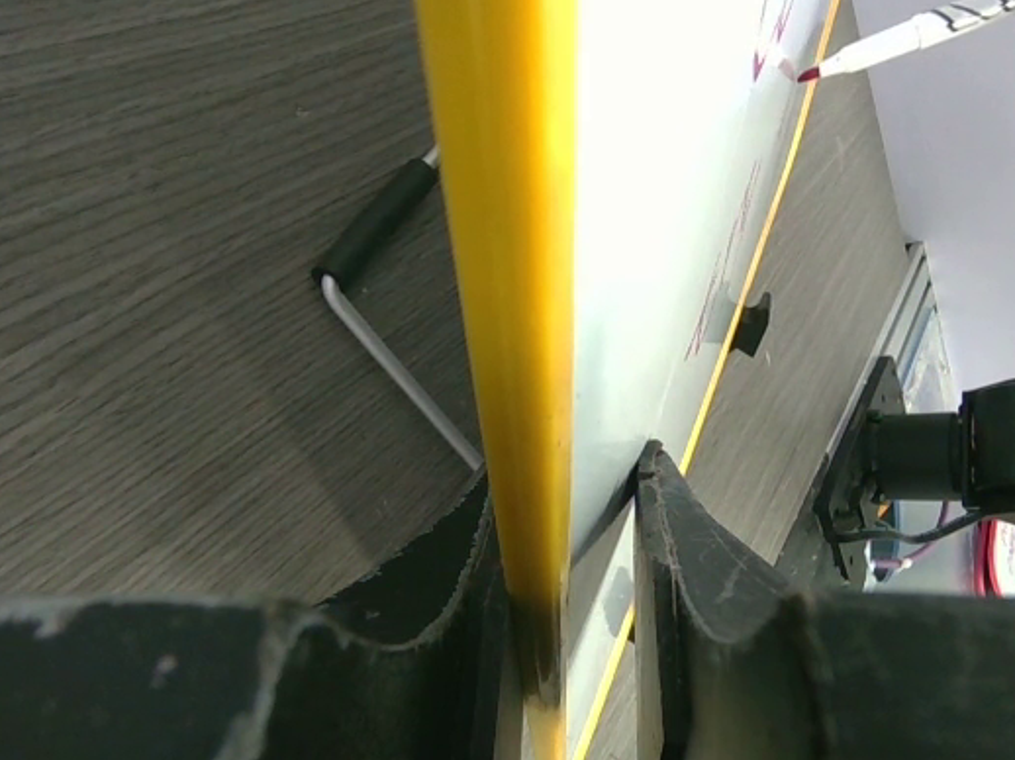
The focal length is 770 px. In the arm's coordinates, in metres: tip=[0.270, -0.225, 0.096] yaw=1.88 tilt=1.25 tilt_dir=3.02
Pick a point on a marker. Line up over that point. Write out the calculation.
Marker: at (970, 16)
Spot straight below the gripper: (317, 475)
Offset right in the image ≈ 0.107 m
Offset up in the image ≈ 0.128 m
Image right, in the arm's axes = (cos(yaw), sin(yaw)) = (cos(1.88), sin(1.88)) = (-0.304, 0.953)
Image up, in the arm's axes = (-sin(yaw), cos(yaw)) = (-0.953, -0.304)
Move = offset right * image right + offset up * image up = 0.107 * (-0.304, 0.953) + 0.128 * (-0.953, -0.304) = (-0.155, 0.063) m
Goal = tip + move = (0.270, -0.225) + (-0.155, 0.063) = (0.115, -0.162) m
Distance to move = sqrt((-0.155)^2 + 0.063^2) = 0.167 m
Lined up already (within 0.02 m)? 0.167 >= 0.02, so no
